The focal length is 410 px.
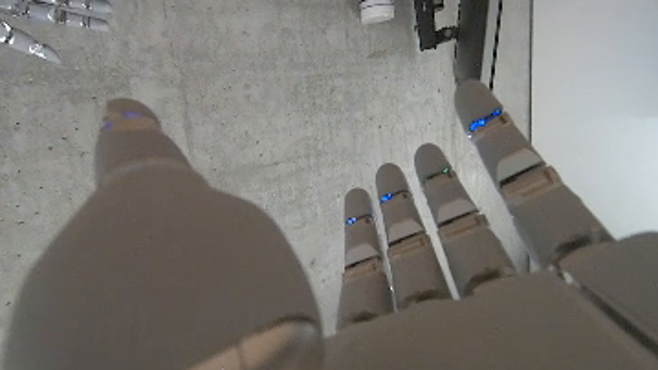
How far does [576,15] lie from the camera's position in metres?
2.013

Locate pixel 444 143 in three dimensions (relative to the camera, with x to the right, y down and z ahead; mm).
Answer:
(474, -153, 1701)

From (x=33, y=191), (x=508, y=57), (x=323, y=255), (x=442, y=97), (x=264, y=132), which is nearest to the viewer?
(x=33, y=191)

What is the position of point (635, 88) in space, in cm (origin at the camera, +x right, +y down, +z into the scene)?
(137.8, -39.5, 189.7)

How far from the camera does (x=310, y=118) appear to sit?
1202mm

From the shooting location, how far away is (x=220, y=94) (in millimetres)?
998

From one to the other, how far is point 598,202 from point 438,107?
1067mm

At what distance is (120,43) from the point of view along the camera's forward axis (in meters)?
0.835

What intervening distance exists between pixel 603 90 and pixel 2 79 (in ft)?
7.487

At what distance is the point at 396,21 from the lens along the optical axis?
1.439 meters

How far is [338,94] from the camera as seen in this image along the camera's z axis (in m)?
1.272

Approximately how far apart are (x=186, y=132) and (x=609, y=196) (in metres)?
2.036

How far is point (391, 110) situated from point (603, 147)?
1.253m

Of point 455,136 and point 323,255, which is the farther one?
point 455,136

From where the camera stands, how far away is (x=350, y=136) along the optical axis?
1.323m

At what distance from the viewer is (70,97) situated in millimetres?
778

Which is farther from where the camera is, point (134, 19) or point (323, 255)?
point (323, 255)

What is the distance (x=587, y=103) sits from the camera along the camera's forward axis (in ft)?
6.686

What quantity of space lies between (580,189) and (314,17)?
1.694m

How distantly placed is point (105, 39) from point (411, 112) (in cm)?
104.6

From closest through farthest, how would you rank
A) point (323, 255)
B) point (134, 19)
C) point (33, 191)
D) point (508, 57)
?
1. point (33, 191)
2. point (134, 19)
3. point (323, 255)
4. point (508, 57)

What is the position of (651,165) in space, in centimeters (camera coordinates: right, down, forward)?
(146.1, -7.7, 190.1)
